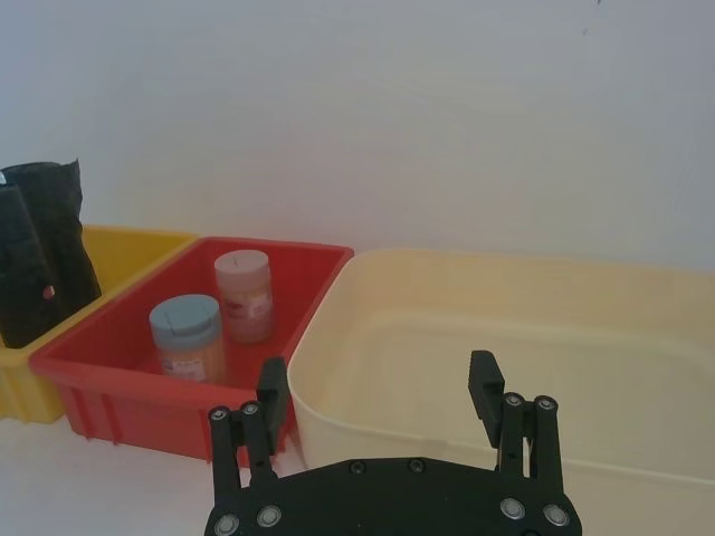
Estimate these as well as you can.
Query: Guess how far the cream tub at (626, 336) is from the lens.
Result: 430 mm.
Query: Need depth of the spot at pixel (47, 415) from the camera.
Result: 332 mm.
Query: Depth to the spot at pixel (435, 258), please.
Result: 446 mm.
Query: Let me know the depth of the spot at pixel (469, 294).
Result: 453 mm.
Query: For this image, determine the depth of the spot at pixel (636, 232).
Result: 473 mm.
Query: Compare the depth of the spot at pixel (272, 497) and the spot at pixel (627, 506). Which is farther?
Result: The spot at pixel (627, 506).
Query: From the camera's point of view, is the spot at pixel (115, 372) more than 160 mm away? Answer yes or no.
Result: Yes.
